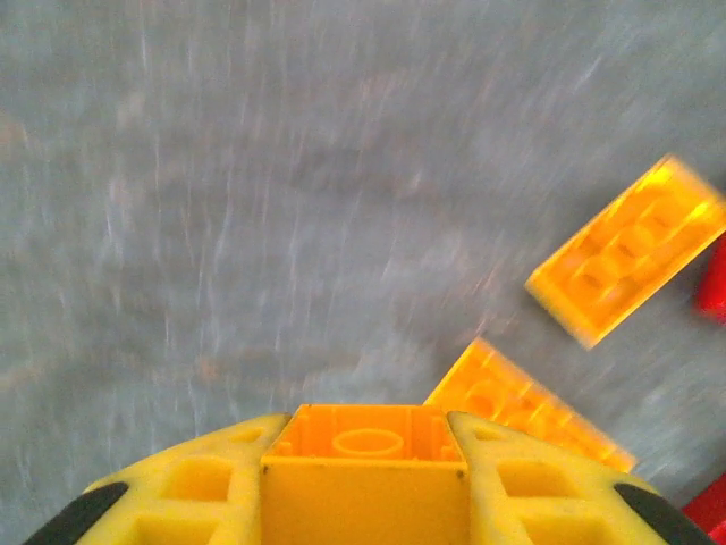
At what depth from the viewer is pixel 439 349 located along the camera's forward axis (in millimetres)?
182

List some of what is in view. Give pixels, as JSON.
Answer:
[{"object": "yellow-orange lego", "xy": [365, 460]}]

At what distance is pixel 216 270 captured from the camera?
0.21m

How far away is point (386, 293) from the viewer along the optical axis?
19.0 centimetres

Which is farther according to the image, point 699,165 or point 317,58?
point 317,58

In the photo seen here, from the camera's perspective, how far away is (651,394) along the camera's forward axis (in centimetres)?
16.5

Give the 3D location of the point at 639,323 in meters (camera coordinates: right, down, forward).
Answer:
(0.105, 0.021, 0.171)

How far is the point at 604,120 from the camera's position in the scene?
0.612 ft

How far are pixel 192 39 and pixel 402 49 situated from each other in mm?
113

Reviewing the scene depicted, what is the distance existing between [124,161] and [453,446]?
224 millimetres

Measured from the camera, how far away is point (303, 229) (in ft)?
0.66

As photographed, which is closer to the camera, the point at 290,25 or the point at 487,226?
the point at 487,226

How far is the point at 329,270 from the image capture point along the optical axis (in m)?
0.20

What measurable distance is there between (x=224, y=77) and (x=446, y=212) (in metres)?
0.13

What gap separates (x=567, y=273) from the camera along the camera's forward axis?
0.520 feet

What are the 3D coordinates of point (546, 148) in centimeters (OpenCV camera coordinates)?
(7.6, -5.2, 18.9)

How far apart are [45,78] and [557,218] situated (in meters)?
0.28
